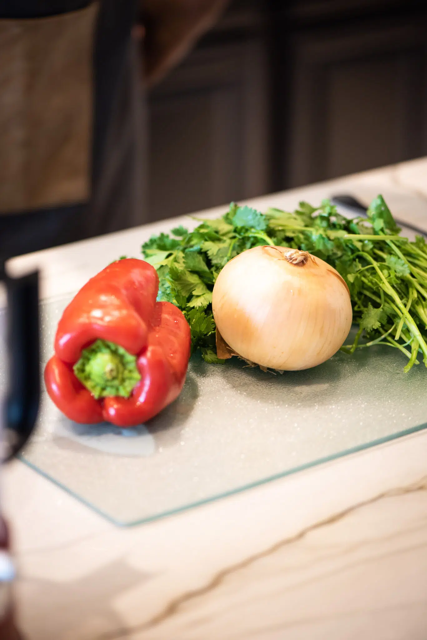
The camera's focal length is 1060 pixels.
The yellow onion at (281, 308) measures 0.090 m across.
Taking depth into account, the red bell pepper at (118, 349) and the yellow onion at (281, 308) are 0.108 m apart.
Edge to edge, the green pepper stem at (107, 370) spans 0.037 m.
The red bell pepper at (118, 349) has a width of 0.081 m.
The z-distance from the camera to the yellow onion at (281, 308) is 0.664 m.
